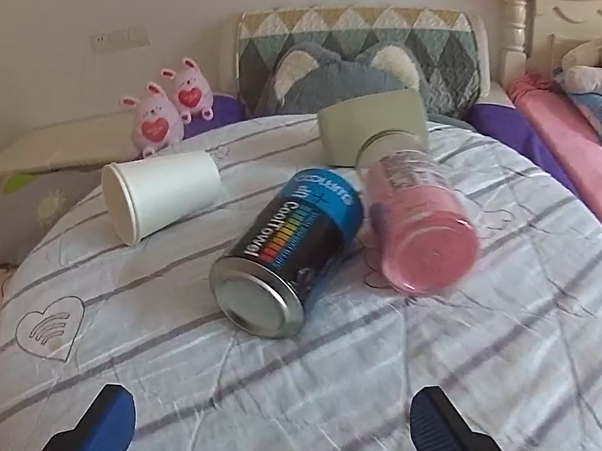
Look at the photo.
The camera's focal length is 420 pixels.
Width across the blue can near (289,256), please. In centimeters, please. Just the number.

5.4

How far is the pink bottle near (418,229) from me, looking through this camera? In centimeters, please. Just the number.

23.6

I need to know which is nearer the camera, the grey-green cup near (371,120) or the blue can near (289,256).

blue can

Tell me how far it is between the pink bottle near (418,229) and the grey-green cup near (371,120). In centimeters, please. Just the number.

18.2

